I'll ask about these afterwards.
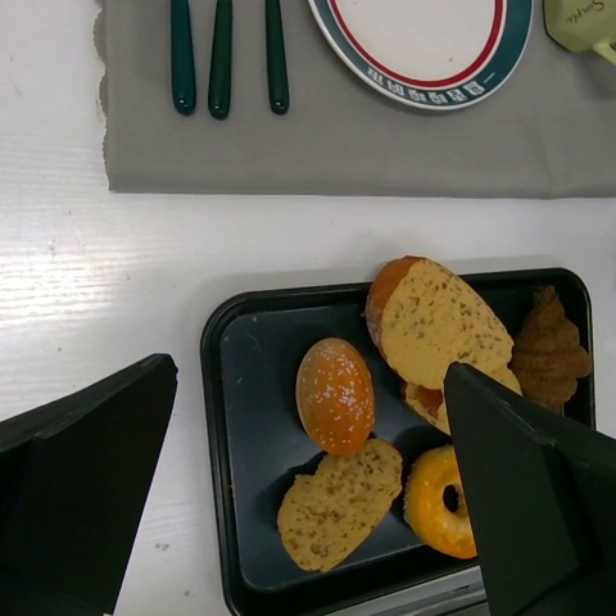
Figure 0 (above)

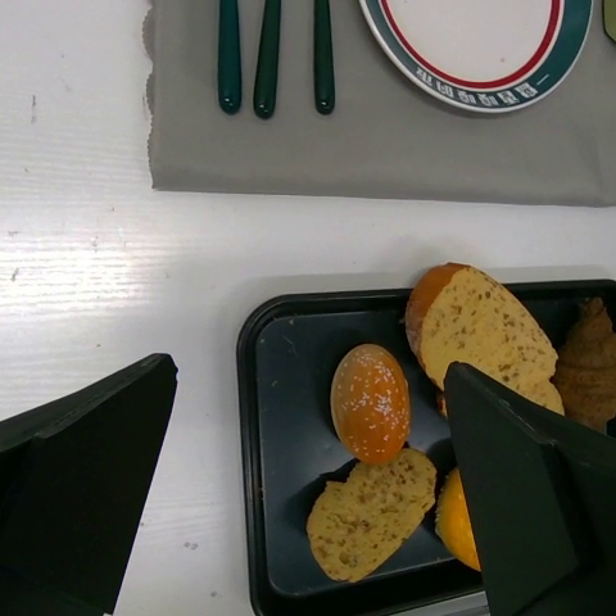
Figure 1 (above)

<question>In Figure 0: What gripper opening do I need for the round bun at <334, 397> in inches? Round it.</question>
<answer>2 in.</answer>
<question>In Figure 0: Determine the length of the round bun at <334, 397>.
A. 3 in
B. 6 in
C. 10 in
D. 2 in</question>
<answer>A</answer>
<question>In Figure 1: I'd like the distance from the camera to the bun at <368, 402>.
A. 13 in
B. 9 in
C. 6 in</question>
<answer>A</answer>
